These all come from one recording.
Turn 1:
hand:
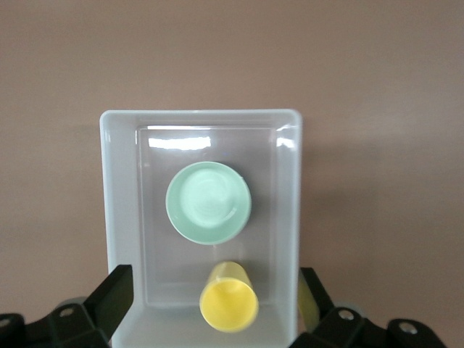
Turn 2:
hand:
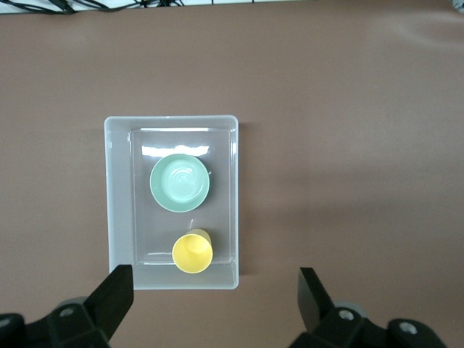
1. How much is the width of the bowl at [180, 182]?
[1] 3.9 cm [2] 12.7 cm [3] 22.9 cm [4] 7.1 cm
[2]
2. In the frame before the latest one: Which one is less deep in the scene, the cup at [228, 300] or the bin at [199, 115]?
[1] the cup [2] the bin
[2]
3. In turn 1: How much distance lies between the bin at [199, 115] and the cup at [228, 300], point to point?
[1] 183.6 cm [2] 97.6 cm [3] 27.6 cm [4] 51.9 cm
[3]
